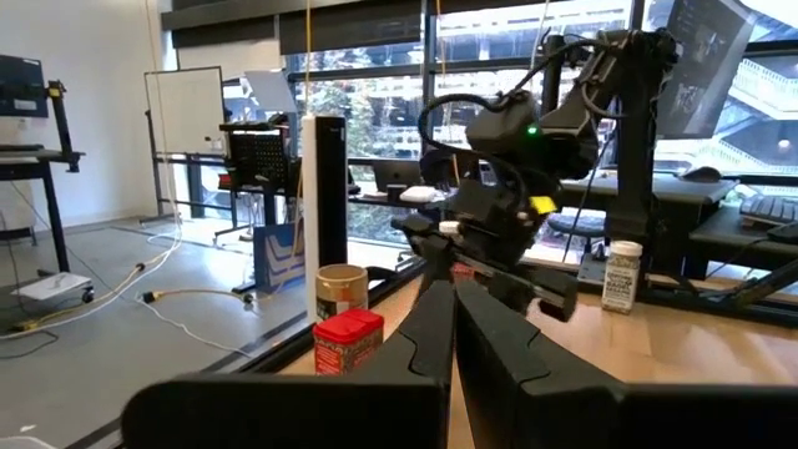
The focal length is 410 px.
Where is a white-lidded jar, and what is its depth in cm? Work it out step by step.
Location: (621, 270)
Endpoints: (617, 311), (626, 241)
Apparent size = √((626 − 617)² + (311 − 241)²) = 71 px
Actual size ≈ 11.1 cm
Depth = focal length × actual size ÷ apparent size = 410 × 11.1 ÷ 71 = 64.1 cm
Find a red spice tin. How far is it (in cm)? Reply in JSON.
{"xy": [347, 336], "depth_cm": 37.9}
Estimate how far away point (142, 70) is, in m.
4.35
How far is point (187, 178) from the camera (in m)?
4.50
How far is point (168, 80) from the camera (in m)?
3.86
